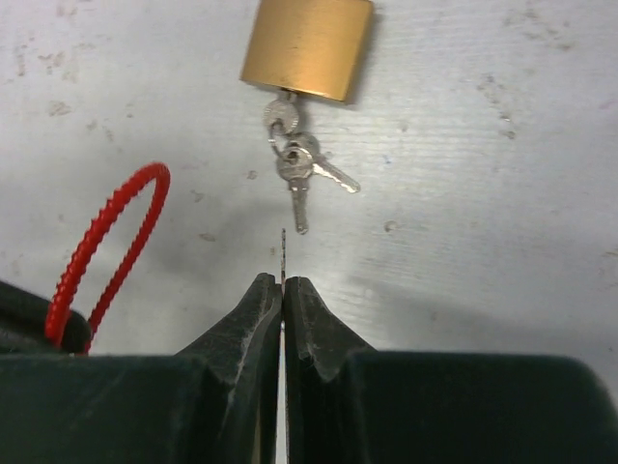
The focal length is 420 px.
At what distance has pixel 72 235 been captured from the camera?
27.6cm

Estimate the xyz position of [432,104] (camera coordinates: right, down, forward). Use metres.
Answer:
(0.055, -0.057, 0.189)

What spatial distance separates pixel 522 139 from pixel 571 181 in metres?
0.025

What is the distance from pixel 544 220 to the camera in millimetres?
175

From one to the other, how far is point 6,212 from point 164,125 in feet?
0.526

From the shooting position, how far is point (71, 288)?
0.128m

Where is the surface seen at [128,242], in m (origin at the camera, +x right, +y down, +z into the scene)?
(-0.113, 0.006, 0.258)

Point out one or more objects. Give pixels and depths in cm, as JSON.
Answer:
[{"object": "open brass padlock", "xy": [307, 48], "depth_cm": 19.2}, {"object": "thin silver key", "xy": [282, 253], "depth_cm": 21.9}]

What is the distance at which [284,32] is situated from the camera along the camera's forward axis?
0.196 meters

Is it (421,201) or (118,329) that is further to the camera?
(118,329)

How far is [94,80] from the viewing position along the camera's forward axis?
0.262 m

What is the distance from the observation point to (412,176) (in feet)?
0.635

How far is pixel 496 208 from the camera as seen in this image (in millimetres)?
181

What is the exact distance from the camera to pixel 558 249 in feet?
0.571

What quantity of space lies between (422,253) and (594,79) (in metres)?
0.095

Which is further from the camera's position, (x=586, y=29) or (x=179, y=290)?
(x=179, y=290)

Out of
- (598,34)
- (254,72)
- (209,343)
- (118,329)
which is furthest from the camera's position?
(118,329)

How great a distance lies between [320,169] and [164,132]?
0.101 m
